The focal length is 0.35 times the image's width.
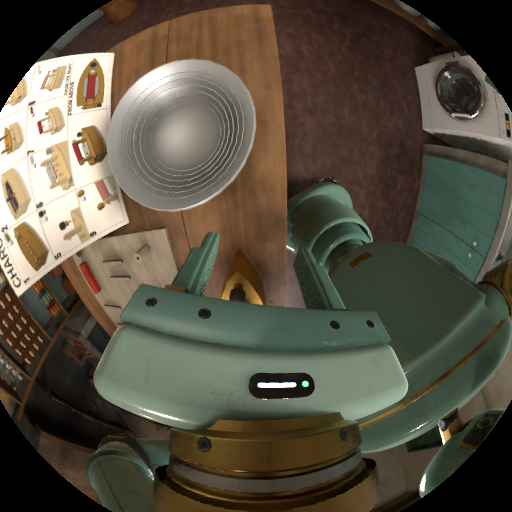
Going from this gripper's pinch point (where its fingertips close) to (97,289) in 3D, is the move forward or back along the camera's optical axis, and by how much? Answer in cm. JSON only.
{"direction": "forward", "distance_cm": 22.8}

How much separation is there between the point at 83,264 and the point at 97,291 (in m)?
0.10

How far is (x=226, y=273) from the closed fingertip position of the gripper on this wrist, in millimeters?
214

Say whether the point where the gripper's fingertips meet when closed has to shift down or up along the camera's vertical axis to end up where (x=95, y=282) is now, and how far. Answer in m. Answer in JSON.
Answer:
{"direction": "down", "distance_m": 0.086}

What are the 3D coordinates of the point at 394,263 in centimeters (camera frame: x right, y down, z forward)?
(30.3, 1.6, 30.4)

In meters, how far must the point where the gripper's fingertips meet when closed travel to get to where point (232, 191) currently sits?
0.18

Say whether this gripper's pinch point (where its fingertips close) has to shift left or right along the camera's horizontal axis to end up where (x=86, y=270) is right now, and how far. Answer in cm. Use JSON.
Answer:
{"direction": "left", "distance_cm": 49.1}

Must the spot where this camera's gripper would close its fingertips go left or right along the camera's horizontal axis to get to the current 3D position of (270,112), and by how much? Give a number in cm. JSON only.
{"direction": "right", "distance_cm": 2.2}

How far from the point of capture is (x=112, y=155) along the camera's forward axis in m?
0.18

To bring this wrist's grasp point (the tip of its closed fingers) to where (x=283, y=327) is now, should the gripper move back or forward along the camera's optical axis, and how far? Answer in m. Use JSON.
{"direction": "back", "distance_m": 0.094}

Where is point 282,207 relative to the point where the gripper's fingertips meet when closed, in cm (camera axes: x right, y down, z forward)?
(4.6, -8.2, 15.7)

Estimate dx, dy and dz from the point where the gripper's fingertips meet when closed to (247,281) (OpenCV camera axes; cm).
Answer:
(-1.6, 4.8, 14.1)

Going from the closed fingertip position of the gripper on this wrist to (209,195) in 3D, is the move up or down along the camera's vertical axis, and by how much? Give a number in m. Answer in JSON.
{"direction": "up", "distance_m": 0.077}

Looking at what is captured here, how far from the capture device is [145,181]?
0.23 metres

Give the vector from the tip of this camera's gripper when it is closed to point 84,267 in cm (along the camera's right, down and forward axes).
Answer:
(-49.2, 3.9, 18.3)

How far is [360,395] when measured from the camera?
0.117 ft

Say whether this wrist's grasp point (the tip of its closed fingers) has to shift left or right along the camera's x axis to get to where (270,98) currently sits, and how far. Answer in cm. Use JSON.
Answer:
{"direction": "right", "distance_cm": 2.2}

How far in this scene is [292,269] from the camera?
1343mm

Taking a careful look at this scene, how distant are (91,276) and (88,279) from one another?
0.01m
